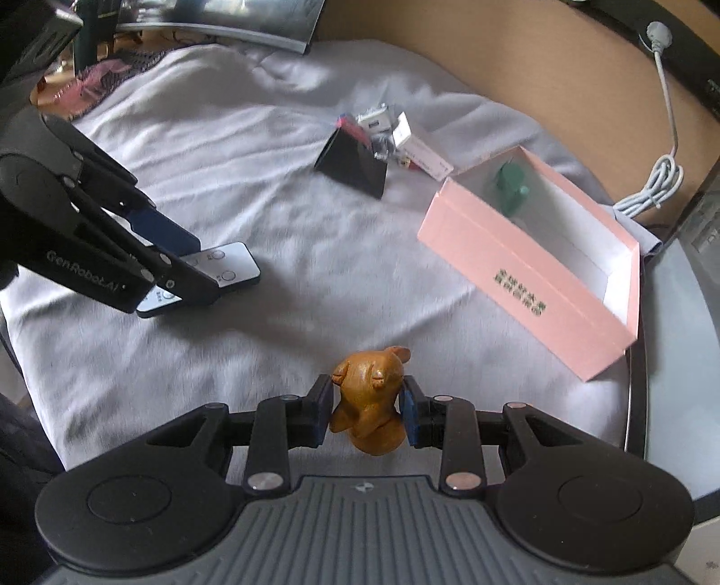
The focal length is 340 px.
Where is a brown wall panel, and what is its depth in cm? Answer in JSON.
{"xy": [517, 67], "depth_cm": 34.3}
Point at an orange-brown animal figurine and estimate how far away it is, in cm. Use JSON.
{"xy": [369, 396], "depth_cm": 13.1}
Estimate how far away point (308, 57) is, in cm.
39.1
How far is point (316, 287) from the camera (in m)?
0.227
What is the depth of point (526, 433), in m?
0.070
